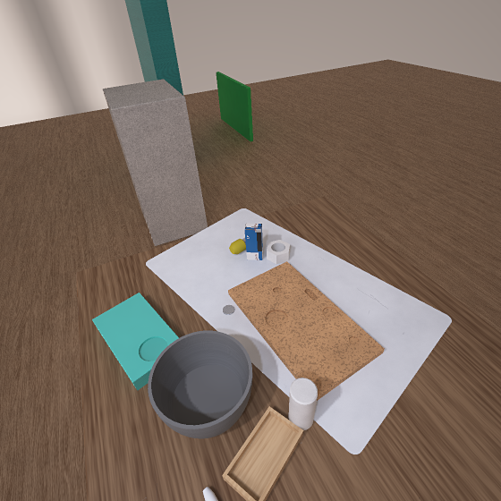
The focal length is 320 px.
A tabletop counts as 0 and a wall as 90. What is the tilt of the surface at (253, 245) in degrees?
90

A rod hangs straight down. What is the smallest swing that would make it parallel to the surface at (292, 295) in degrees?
90

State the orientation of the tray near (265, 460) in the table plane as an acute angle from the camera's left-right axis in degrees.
53

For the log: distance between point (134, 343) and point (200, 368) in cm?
9

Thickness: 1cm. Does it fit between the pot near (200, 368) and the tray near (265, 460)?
Yep.

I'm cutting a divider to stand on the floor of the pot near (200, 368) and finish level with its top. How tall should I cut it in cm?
5

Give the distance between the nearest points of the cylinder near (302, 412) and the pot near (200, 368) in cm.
4

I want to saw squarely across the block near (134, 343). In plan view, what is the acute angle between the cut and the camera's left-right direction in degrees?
39

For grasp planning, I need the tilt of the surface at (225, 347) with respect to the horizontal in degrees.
81

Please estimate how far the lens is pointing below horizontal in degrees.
40

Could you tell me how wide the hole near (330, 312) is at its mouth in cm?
2

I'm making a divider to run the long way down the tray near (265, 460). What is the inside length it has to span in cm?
7

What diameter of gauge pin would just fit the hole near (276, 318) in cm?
3

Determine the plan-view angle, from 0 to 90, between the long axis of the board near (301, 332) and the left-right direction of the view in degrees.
58

